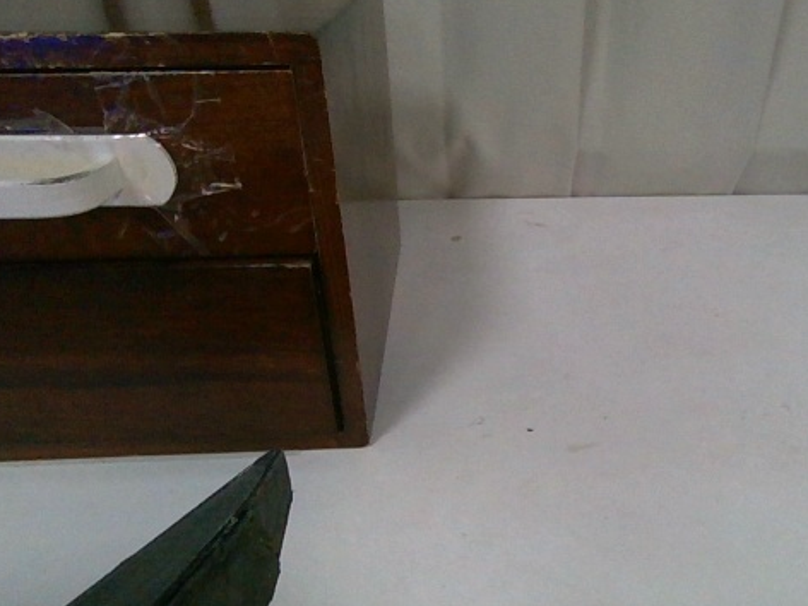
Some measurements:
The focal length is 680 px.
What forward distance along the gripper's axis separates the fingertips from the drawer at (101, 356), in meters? About 0.194 m
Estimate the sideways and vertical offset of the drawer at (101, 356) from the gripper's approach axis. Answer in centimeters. 20.0 cm left, 11.1 cm down
